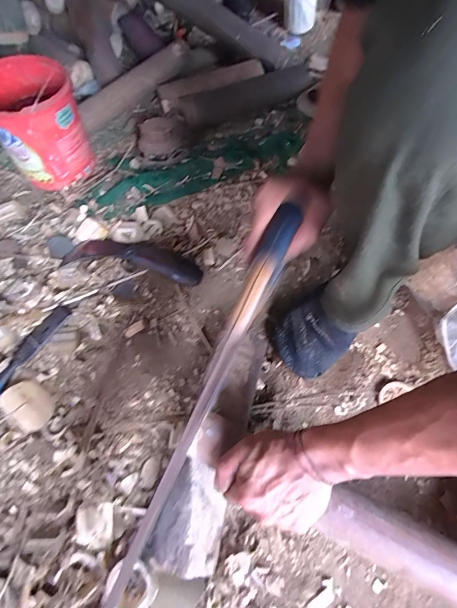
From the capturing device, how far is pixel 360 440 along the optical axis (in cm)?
29.7

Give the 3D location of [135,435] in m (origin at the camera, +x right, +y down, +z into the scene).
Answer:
(-0.124, 0.174, 0.465)

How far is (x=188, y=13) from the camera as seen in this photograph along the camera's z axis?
81.6 cm

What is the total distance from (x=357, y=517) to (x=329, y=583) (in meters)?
0.105

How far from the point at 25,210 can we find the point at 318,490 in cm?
60.1

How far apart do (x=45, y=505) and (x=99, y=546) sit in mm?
83

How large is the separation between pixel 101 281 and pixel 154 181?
19.9 centimetres

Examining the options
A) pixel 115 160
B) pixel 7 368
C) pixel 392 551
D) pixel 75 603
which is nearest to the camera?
pixel 392 551

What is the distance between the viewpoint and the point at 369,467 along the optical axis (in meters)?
0.299

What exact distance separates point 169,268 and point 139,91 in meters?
0.396

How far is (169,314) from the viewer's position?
0.528m

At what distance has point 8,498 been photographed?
1.439ft

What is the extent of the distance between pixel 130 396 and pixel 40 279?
0.763ft

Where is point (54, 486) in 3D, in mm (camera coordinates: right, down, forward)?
(-218, 227, 440)

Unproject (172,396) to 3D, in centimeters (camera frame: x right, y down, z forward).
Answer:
(-7.8, 12.9, 48.5)

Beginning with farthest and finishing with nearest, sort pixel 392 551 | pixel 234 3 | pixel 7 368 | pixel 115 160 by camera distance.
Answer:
pixel 234 3, pixel 115 160, pixel 7 368, pixel 392 551

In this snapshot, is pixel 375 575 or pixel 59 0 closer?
pixel 375 575

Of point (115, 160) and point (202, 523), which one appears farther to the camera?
point (115, 160)

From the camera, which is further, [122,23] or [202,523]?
[122,23]

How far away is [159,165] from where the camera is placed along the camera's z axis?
60.7 centimetres

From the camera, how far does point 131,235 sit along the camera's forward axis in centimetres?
56.5

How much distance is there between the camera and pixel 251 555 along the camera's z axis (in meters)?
0.414

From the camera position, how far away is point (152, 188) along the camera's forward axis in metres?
0.588
